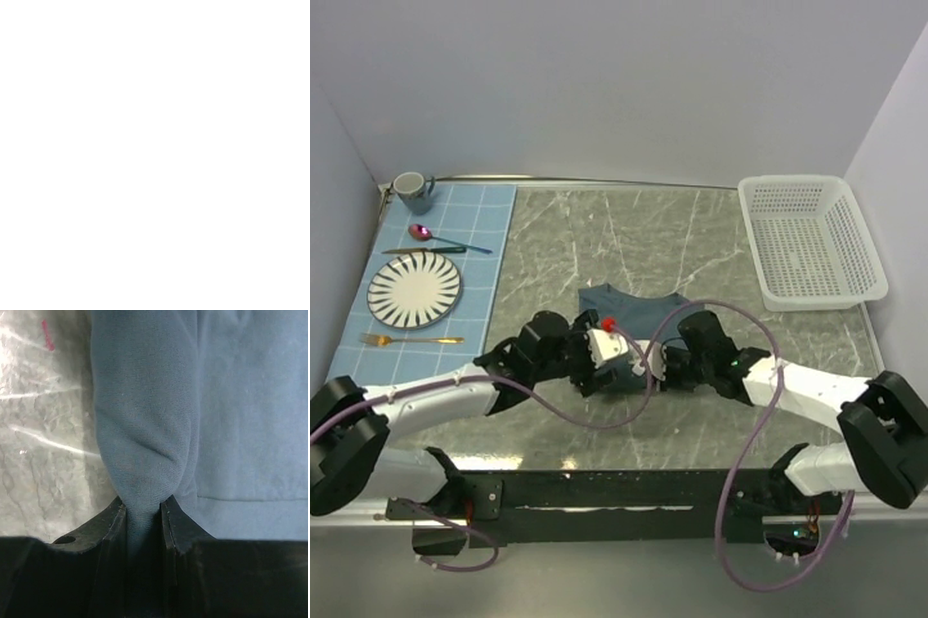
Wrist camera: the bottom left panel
I'm trying to tell which is farther from the camera, the t-shirt @ (145, 425) or the surface at (83, 447).
A) the surface at (83, 447) B) the t-shirt @ (145, 425)
A
Which of the surface at (0, 481) or the surface at (33, 569) is the shorter distance from the camera?
A) the surface at (0, 481) B) the surface at (33, 569)
B
Of the surface at (53, 364) and the surface at (149, 379), which sits deeper in the scene?
A) the surface at (53, 364) B) the surface at (149, 379)
A
Quick one: depth of the surface at (19, 413)?
A) 0.05 m B) 0.10 m C) 0.15 m D) 0.07 m
C
